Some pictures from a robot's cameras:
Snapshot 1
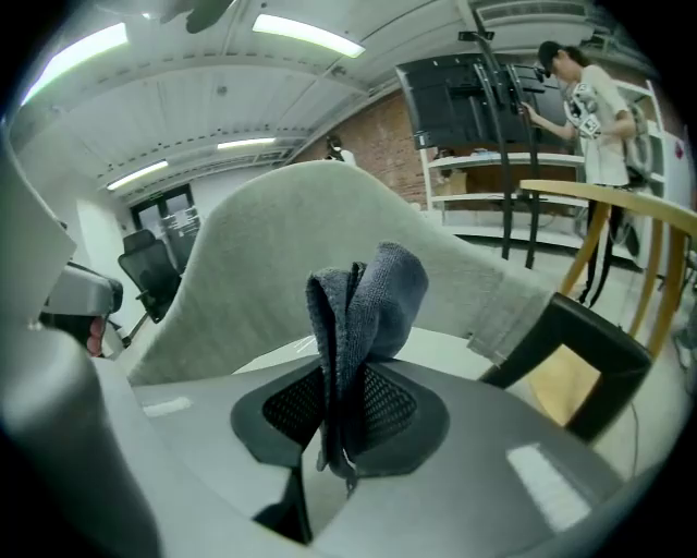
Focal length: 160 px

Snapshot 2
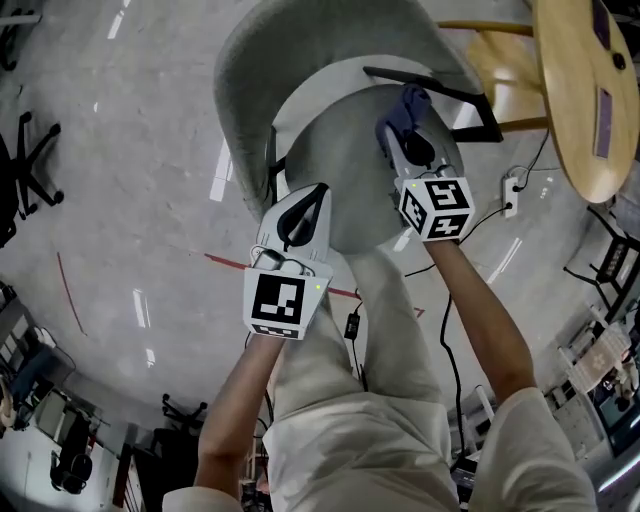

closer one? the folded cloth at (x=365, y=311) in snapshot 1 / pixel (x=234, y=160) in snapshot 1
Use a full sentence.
Between the folded cloth at (x=365, y=311) in snapshot 1 and pixel (x=234, y=160) in snapshot 1, the lens is nearest to the folded cloth at (x=365, y=311) in snapshot 1.
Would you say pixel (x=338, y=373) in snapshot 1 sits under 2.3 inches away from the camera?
no
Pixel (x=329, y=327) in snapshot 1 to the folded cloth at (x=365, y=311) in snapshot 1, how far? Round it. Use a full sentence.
Measured in 3D, the distance from pixel (x=329, y=327) in snapshot 1 to the folded cloth at (x=365, y=311) in snapshot 1 is 1 inch.
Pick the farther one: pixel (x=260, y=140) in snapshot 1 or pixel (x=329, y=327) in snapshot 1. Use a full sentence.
Seen from the camera, of pixel (x=260, y=140) in snapshot 1 and pixel (x=329, y=327) in snapshot 1 the further one is pixel (x=260, y=140) in snapshot 1.
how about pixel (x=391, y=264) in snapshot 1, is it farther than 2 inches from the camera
yes
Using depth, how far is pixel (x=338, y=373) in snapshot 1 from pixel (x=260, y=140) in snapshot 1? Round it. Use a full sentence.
From pixel (x=338, y=373) in snapshot 1 to pixel (x=260, y=140) in snapshot 1 it is 160 inches.
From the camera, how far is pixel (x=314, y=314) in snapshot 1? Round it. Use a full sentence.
The range from the camera to pixel (x=314, y=314) in snapshot 1 is 4 inches.
